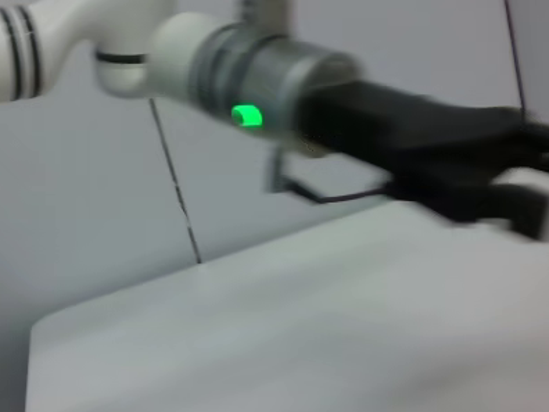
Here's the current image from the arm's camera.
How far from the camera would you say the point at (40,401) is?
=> 704mm
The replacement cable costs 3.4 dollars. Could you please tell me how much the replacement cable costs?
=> 3.4 dollars
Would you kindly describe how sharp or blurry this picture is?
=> The picture is quite blurry, especially towards the right side.
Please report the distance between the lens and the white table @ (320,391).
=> 614mm
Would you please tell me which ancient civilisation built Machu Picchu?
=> The Inca
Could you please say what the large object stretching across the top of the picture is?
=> A robot arm
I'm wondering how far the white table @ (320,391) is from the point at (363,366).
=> 41mm
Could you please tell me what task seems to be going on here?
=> Unclear; perhaps moving a robot arm
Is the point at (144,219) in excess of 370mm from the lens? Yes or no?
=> yes
